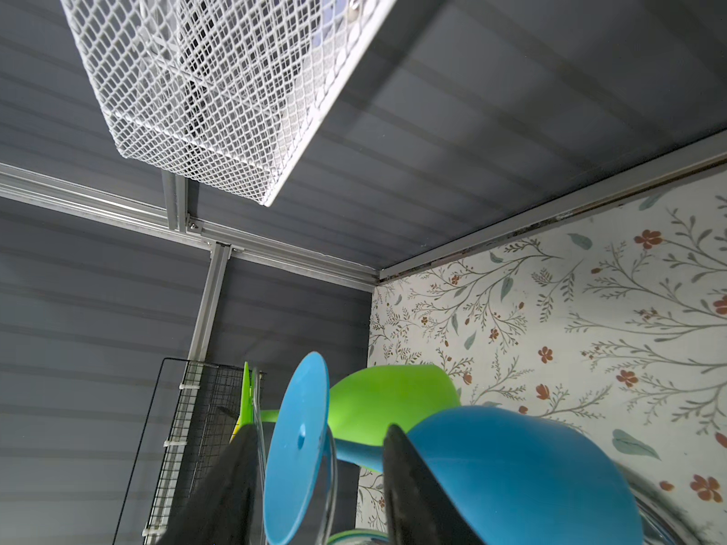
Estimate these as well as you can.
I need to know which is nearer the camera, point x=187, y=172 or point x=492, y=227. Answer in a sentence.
Point x=187, y=172 is the nearer one.

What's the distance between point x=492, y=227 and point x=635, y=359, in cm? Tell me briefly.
approx 24.1 centimetres

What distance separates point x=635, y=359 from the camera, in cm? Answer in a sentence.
The camera is 32.7 centimetres from point x=635, y=359.

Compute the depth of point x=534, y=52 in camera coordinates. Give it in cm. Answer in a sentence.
Its depth is about 25.9 centimetres.

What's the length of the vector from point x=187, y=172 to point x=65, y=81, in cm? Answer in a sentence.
The distance is about 25.1 centimetres.

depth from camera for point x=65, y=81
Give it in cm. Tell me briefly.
28.5 centimetres or so.

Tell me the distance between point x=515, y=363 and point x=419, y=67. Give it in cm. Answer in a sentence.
I'd say 34.4 centimetres.

